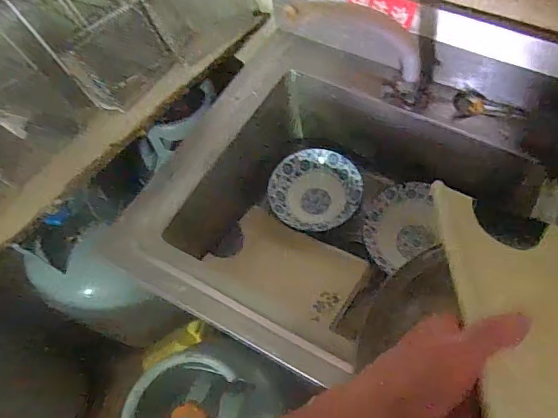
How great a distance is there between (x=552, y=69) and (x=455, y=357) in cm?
62.8

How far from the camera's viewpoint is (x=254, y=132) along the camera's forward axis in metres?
0.864

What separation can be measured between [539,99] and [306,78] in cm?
43.3

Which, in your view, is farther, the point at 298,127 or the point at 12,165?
the point at 298,127

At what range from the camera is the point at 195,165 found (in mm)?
785

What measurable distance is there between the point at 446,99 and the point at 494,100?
3.27 inches

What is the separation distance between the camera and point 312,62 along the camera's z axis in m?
0.882

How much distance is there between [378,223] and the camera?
2.875 feet

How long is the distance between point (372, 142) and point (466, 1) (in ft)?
1.003

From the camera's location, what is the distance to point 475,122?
78.7cm

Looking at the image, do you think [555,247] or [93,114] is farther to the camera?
[93,114]

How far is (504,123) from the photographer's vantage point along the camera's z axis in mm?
766

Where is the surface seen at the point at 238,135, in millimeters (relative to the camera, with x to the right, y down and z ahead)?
(-73, -133, 813)

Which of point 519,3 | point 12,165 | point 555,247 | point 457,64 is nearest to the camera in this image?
point 555,247

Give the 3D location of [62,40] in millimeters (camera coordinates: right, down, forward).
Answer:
(-471, -369, 1011)

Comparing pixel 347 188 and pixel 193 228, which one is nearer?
pixel 193 228

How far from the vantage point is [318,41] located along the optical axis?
0.842 metres

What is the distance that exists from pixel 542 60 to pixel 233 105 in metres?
0.534

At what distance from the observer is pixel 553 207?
0.669 m

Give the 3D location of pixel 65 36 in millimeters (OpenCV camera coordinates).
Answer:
(-466, -378, 1011)

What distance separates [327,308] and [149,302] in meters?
0.561

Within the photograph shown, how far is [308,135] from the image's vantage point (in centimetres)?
98.0

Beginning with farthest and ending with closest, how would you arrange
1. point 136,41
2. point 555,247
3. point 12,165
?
point 136,41, point 12,165, point 555,247
